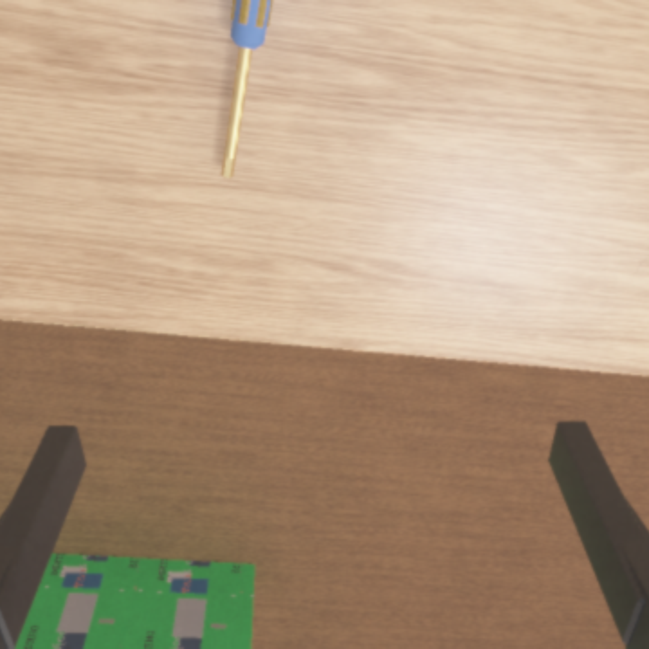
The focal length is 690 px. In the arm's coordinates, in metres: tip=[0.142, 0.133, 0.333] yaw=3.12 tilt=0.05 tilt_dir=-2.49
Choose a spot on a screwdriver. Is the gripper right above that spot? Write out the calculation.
Screwdriver: pixel (246, 38)
Going straight down, the gripper lands at: (296, 104)
Error right in the image: about -0.022 m
Error up in the image: about 0.033 m
Image right, in the arm's axes = (cos(yaw), sin(yaw)) = (cos(3.12), sin(3.12)) = (-1.000, 0.022)
Image up, in the arm's axes = (-sin(yaw), cos(yaw)) = (-0.022, -1.000)
Move = error right * image right + error up * image up = -0.022 * (-1.000, 0.022) + 0.033 * (-0.022, -1.000) = (0.021, -0.033) m
Target = tip + move = (0.142, 0.133) + (0.021, -0.033) = (0.163, 0.100) m
Distance to move = sqrt(0.021^2 + (-0.033)^2) = 0.039 m
Lined up (within 0.02 m)? 0.039 >= 0.02, so no
